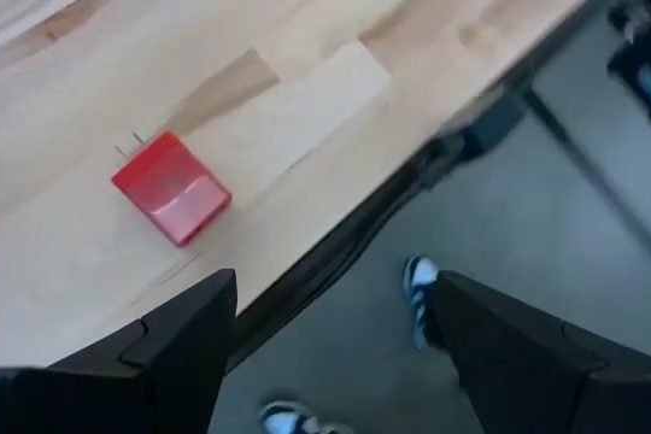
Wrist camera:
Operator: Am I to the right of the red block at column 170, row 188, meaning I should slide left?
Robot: Yes
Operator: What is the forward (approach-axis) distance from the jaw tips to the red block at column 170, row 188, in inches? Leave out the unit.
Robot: 5
